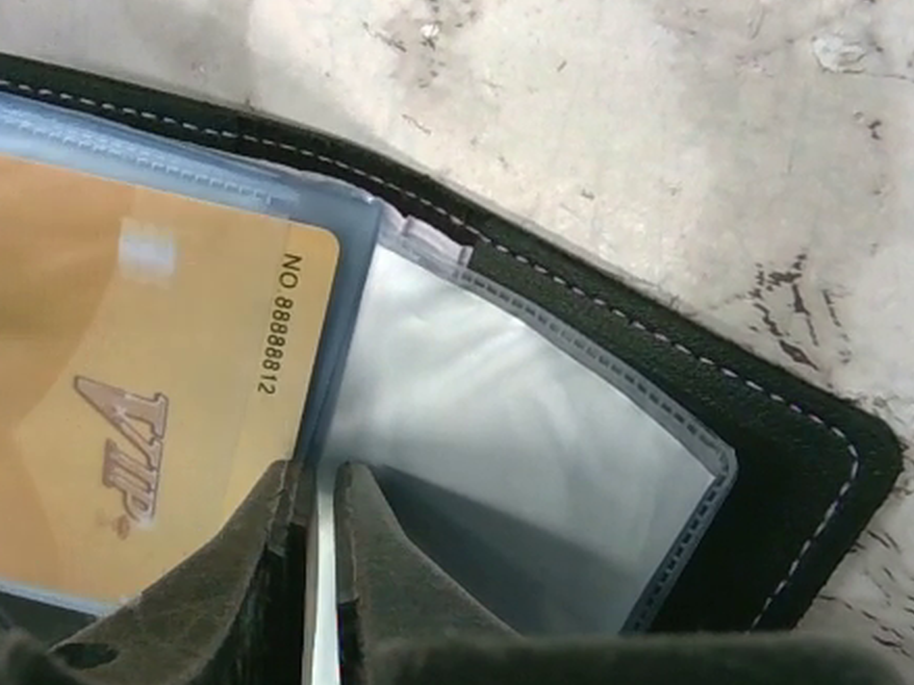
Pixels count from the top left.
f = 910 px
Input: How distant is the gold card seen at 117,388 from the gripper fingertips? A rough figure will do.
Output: 4 cm
